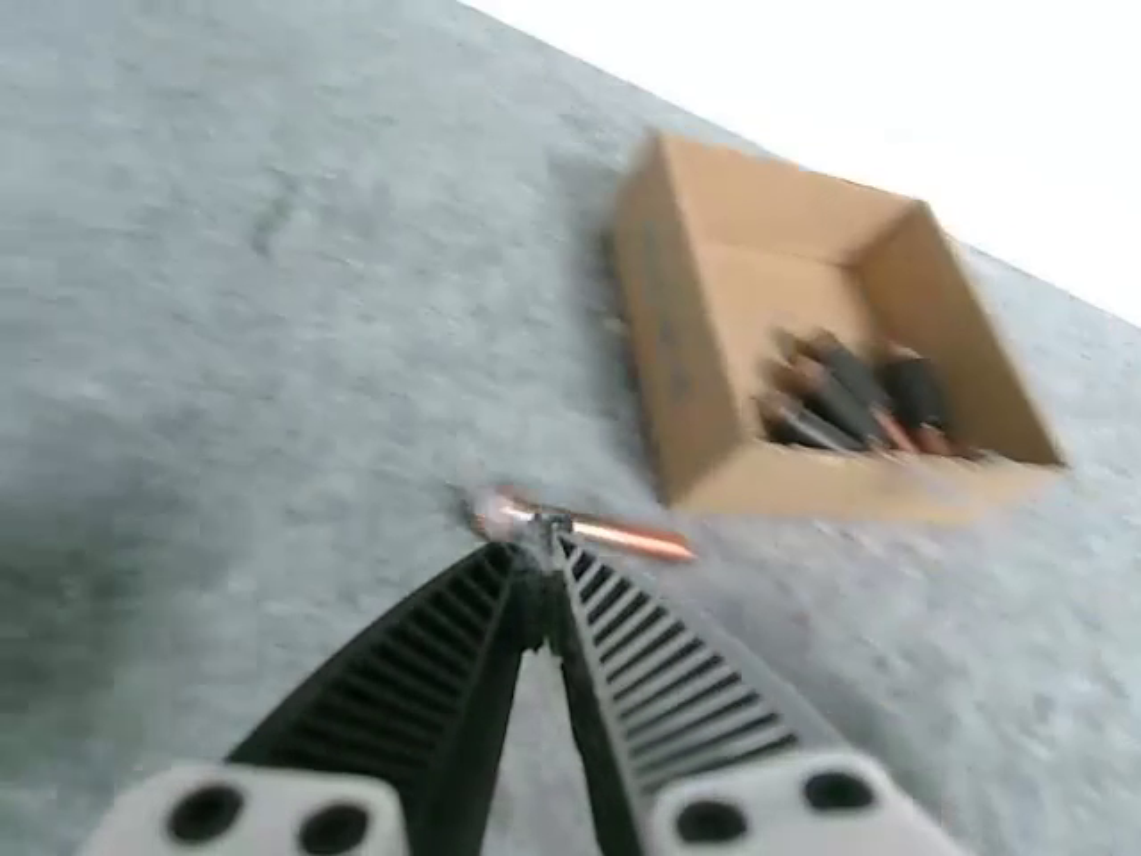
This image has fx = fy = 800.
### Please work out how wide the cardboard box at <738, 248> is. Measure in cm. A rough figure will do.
about 16 cm

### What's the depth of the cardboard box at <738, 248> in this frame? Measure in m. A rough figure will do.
about 0.38 m

